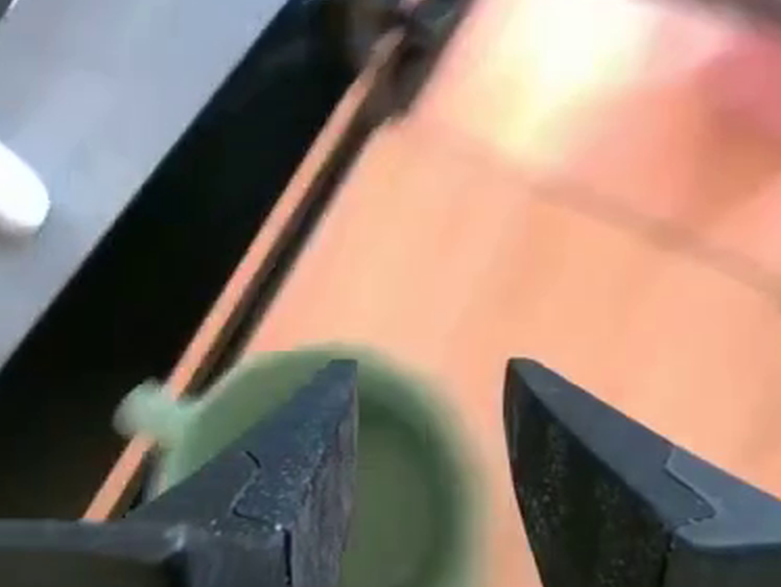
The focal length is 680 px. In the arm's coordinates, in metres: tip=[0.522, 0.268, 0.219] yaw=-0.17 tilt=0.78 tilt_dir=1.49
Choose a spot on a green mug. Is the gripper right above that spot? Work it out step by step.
Green mug: at (412, 544)
Spot straight below the gripper: (432, 458)
Gap right in the image ≈ -0.006 m
Gap up in the image ≈ -0.021 m
Image right, in the arm's axes = (cos(yaw), sin(yaw)) = (cos(-0.17), sin(-0.17)) = (0.986, -0.169)
Image up, in the arm's axes = (-sin(yaw), cos(yaw)) = (0.169, 0.986)
Move = gap right × image right + gap up × image up = -0.006 × (0.986, -0.169) + (-0.021) × (0.169, 0.986) = (-0.009, -0.020) m
Goal = tip + move = (0.522, 0.268) + (-0.009, -0.020) = (0.513, 0.248) m
Distance to move = √((-0.009)² + (-0.020)²) = 0.022 m
Lined up (within 0.02 m)? 0.022 ≥ 0.02, so no
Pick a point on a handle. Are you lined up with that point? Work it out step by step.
Handle: at (153, 414)
Spot straight below the gripper: (432, 458)
Gap right in the image ≈ -0.082 m
Gap up in the image ≈ 0.014 m
Image right, in the arm's axes = (cos(yaw), sin(yaw)) = (cos(-0.17), sin(-0.17)) = (0.986, -0.169)
Image up, in the arm's axes = (-sin(yaw), cos(yaw)) = (0.169, 0.986)
Move = gap right × image right + gap up × image up = -0.082 × (0.986, -0.169) + 0.014 × (0.169, 0.986) = (-0.078, 0.028) m
Goal = tip + move = (0.522, 0.268) + (-0.078, 0.028) = (0.444, 0.296) m
Distance to move = √((-0.078)² + 0.028²) = 0.083 m
Lined up (within 0.02 m)? 0.083 ≥ 0.02, so no
